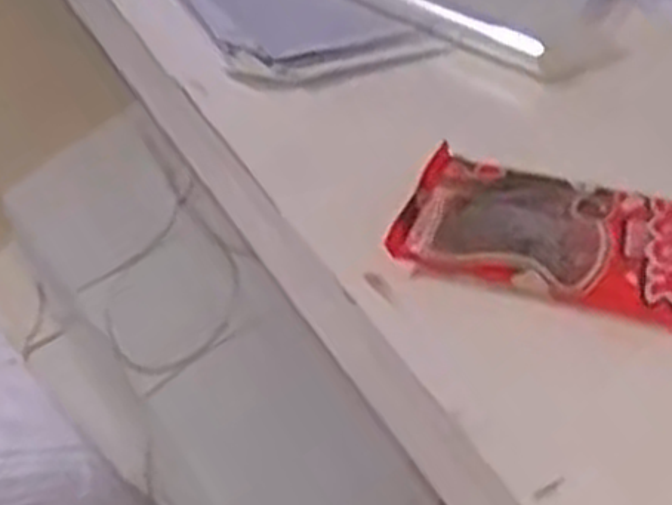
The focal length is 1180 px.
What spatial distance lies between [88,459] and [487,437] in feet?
2.185

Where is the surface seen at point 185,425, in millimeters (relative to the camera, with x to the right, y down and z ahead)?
(-129, 148, 1007)

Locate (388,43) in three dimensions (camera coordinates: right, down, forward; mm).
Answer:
(39, -156, 887)

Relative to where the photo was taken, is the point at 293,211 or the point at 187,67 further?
the point at 187,67

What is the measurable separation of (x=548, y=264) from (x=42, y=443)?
2.226 ft

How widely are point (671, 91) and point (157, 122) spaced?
50.9 cm

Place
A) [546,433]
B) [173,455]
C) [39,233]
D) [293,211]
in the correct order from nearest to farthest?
[546,433]
[293,211]
[173,455]
[39,233]

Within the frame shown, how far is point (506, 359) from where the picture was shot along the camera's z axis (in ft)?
2.099

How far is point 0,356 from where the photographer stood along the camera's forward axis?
1264 mm

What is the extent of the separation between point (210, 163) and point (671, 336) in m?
0.557

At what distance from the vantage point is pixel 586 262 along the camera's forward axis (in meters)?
0.674

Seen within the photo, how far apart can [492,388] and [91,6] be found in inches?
25.83

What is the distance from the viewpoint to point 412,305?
68.5cm

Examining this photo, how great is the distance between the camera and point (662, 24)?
0.909 metres

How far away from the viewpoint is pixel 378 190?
0.873m

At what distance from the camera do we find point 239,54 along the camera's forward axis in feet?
2.878

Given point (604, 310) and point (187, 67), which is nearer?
point (604, 310)

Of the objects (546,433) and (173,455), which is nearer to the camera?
(546,433)

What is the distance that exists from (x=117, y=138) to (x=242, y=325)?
323 mm

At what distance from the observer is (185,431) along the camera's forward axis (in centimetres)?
100.0

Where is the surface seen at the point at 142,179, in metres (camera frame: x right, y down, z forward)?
(-0.200, -0.075, 1.218)

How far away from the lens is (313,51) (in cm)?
89.1

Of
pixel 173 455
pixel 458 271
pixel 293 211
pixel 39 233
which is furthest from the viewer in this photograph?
pixel 39 233
